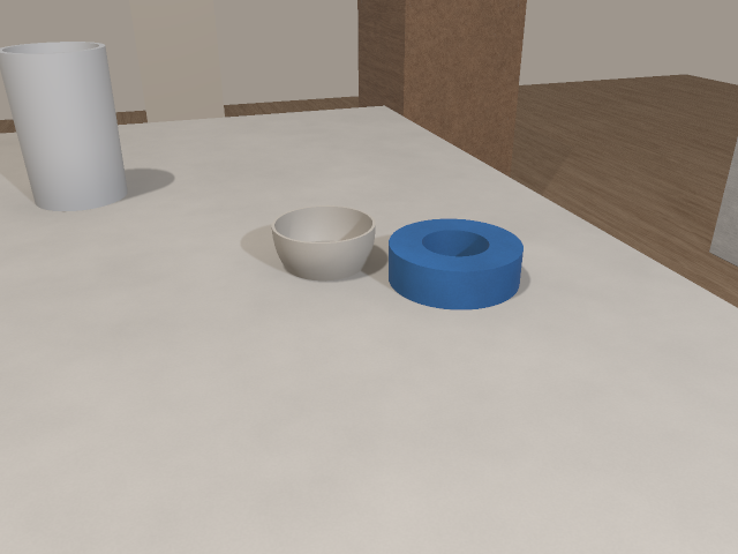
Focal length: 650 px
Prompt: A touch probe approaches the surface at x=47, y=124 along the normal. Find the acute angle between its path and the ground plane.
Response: 1°

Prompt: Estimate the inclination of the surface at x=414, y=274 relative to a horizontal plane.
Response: 90°

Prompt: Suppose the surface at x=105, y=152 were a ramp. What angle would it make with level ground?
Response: 89°

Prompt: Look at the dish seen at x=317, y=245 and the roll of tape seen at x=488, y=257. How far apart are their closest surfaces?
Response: 0.3 in

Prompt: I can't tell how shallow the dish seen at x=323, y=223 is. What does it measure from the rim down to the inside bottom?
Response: 0.7 in

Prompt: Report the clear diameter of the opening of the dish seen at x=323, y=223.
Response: 1.9 in

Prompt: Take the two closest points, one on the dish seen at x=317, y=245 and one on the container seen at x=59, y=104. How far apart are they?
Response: 5.6 in

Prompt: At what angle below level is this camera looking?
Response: 26°

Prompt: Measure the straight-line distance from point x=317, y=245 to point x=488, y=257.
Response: 3.1 in

